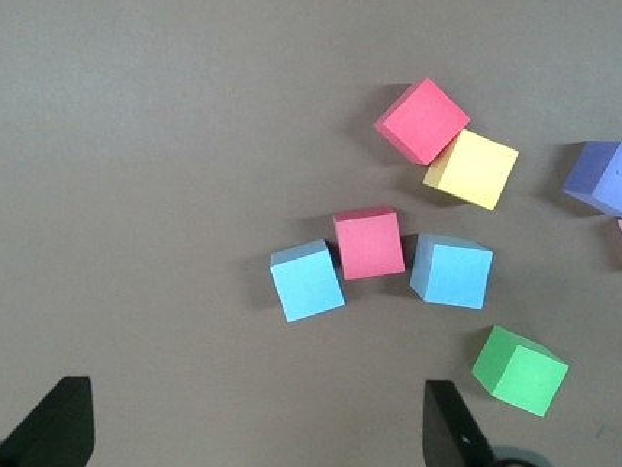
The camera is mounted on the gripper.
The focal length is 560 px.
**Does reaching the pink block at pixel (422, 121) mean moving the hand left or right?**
Should be right.

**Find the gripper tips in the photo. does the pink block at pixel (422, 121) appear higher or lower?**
In the photo, the pink block at pixel (422, 121) appears higher than the gripper tips.

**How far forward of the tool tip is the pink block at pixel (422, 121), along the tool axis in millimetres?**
Looks like 387 mm.

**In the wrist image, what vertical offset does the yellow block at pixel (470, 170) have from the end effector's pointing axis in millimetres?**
Shift 56 mm up to line up.

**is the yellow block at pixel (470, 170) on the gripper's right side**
Yes

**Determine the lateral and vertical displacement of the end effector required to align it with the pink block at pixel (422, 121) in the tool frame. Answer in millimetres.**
It's 134 mm right and 104 mm up in the gripper's frame.

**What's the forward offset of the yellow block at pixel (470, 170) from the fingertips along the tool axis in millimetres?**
The yellow block at pixel (470, 170): 391 mm.

